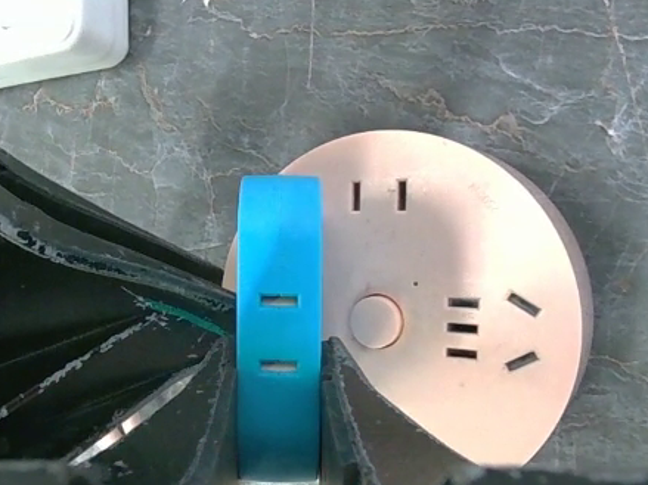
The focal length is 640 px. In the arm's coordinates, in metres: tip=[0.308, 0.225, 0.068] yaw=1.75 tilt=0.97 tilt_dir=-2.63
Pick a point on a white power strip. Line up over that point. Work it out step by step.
White power strip: at (49, 25)
Going straight down, the gripper lands at: (364, 330)
Offset right in the picture ≈ -0.102 m
Offset up in the picture ≈ 0.104 m
Picture right, in the arm's axes = (cos(yaw), sin(yaw)) = (cos(1.75), sin(1.75)) = (-0.178, 0.984)
Picture up, in the arm's axes = (-sin(yaw), cos(yaw)) = (-0.984, -0.178)
Move = offset right * picture right + offset up * picture up = -0.102 * (-0.178, 0.984) + 0.104 * (-0.984, -0.178) = (-0.084, -0.119) m
New position = tip + move = (0.308, 0.225) + (-0.084, -0.119) = (0.224, 0.106) m
Distance to move = sqrt((-0.084)^2 + (-0.119)^2) = 0.146 m
Lined up already (within 0.02 m)? 0.146 >= 0.02, so no
